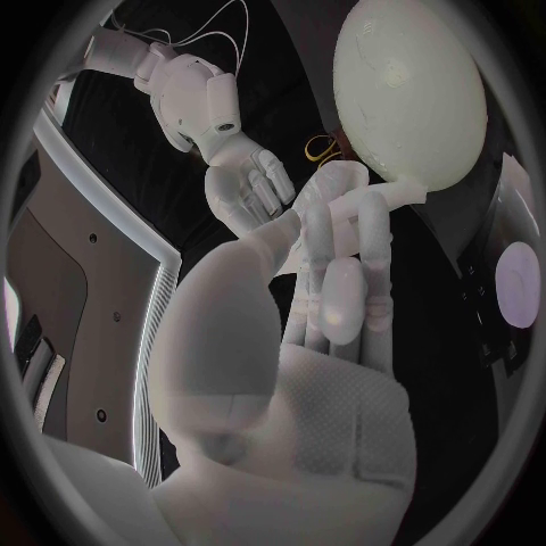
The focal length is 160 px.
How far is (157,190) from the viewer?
3.202ft

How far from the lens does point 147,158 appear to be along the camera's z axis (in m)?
0.787

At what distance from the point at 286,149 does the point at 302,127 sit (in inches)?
6.48

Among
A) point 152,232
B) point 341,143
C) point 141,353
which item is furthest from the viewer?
point 152,232

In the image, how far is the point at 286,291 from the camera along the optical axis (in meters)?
0.705

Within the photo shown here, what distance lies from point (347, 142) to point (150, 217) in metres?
1.569

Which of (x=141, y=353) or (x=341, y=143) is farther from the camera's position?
(x=141, y=353)

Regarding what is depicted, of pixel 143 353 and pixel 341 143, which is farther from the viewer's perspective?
pixel 143 353

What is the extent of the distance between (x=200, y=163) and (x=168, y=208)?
18.49 inches

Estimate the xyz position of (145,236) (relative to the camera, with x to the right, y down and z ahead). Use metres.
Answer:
(-1.158, -0.278, 1.090)

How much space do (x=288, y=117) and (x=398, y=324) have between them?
3.499ft

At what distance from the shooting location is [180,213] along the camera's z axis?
3.817ft

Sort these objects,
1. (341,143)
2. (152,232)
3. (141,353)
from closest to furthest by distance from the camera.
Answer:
(341,143) → (141,353) → (152,232)

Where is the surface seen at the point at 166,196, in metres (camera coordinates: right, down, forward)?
(-0.882, -0.515, 1.031)

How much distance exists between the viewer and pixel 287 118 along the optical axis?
0.804 m

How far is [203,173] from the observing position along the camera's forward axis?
970mm

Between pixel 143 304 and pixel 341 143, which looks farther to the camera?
pixel 143 304

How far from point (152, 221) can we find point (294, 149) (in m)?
1.320

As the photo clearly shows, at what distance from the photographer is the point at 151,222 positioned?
1.164m

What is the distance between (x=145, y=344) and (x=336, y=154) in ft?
4.757

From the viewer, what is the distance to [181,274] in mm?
1324

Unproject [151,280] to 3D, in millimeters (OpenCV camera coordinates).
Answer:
(-1059, 39, 1098)

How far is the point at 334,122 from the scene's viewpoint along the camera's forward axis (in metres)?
0.417
